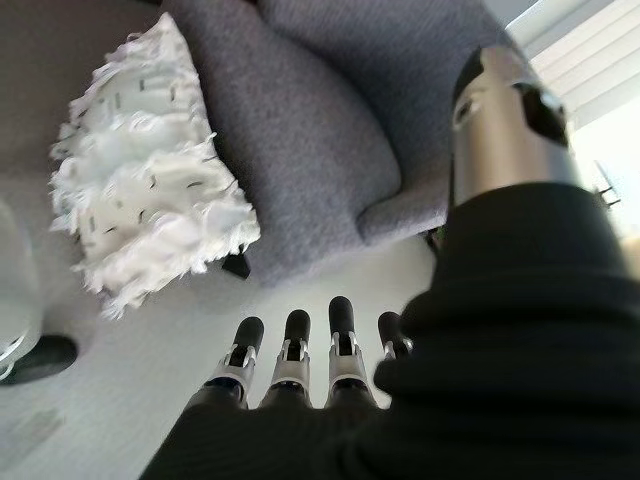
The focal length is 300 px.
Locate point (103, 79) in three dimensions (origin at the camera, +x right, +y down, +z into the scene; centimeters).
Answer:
(-33.1, -25.6, 47.7)

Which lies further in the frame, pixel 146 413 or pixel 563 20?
pixel 563 20

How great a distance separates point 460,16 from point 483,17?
6.1 centimetres

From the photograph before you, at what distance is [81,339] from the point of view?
55.9 cm

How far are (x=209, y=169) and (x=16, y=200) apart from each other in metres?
0.427

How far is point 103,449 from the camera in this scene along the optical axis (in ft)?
1.697

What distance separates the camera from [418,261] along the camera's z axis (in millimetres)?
1568

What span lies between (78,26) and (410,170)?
0.987 meters

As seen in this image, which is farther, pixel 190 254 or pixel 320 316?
pixel 320 316

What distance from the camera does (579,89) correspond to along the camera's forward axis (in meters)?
1.427

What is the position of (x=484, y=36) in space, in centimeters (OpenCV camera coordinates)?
(44.2, -53.2, 78.6)

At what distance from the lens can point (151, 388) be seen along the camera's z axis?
0.600 meters

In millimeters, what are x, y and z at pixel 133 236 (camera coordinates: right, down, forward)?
(-288, -9, 485)

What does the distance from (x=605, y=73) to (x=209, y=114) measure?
1.788 m

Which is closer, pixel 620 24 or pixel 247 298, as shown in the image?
pixel 247 298

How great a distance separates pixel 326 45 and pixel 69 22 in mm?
689

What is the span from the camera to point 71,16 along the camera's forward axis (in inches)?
31.79

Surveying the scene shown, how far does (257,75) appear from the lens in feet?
1.852

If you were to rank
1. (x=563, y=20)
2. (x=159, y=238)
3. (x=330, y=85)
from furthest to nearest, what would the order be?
(x=563, y=20)
(x=330, y=85)
(x=159, y=238)

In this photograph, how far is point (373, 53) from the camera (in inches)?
32.74

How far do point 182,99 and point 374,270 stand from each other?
3.258ft

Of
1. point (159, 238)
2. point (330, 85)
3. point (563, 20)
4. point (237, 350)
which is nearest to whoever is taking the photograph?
point (237, 350)

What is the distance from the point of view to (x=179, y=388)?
2.074 ft
